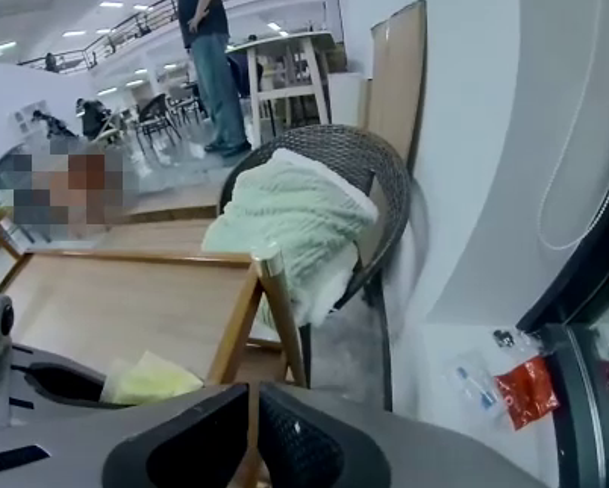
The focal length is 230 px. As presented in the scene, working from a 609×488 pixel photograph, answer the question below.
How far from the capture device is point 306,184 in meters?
0.585

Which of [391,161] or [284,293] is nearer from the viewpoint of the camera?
[284,293]

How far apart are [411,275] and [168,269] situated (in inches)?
23.32

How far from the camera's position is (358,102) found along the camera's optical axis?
125.6 cm

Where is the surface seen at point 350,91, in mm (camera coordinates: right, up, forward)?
(292, 872, 1236)

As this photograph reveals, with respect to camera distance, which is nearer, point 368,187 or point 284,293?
point 284,293

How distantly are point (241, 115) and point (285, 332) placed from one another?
1.873 meters

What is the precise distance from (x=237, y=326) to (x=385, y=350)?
0.763 m

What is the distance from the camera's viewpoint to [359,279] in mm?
466

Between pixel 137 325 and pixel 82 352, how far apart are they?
79mm

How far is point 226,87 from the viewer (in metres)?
1.452

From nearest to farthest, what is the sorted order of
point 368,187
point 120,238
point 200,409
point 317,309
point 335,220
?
point 200,409, point 317,309, point 335,220, point 368,187, point 120,238

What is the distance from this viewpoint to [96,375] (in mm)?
102

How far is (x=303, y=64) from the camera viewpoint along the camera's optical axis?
2244 millimetres

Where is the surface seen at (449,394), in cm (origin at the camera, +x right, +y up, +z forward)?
(28.6, -26.8, 35.6)

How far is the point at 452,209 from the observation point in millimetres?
397

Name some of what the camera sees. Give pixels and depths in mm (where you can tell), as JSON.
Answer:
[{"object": "green towel", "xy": [296, 220], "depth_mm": 492}, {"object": "cloth", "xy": [150, 376], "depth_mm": 116}, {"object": "person", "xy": [205, 17]}]

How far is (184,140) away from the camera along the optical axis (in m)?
2.623
